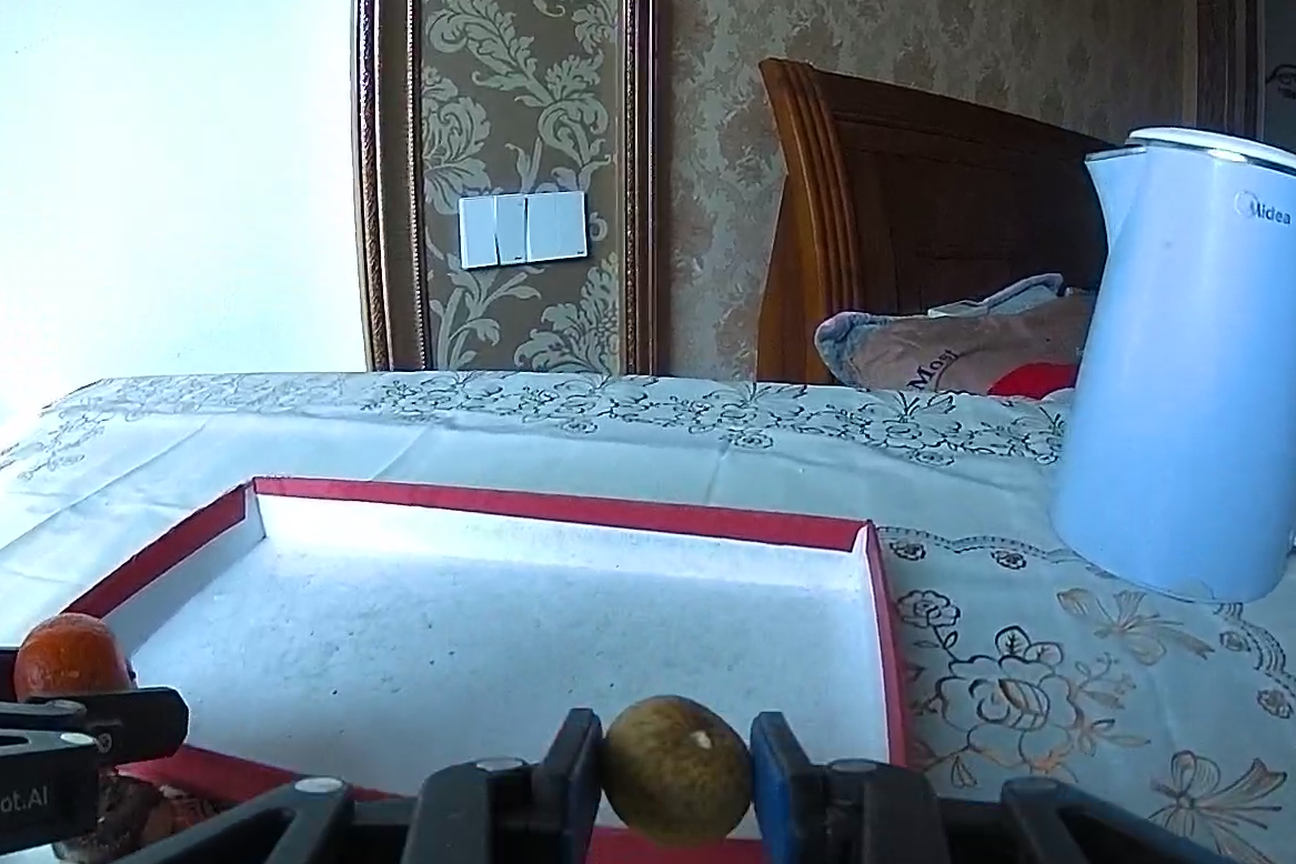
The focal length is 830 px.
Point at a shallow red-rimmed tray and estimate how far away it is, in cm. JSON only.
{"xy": [369, 632], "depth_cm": 33.3}
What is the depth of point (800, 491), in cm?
46.9
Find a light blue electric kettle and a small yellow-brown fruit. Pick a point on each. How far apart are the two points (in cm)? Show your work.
Light blue electric kettle: pixel (1196, 436), depth: about 34.5 cm
Small yellow-brown fruit: pixel (677, 777), depth: about 12.3 cm
Offset in the image plane: about 26.9 cm
Depth offset = 34.5 - 12.3 = 22.2 cm
Total distance = sqrt(offset in the image plane^2 + depth offset^2) = sqrt(26.9^2 + 22.2^2) = 34.9 cm
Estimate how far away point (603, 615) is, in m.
0.346
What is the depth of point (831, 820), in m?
0.094
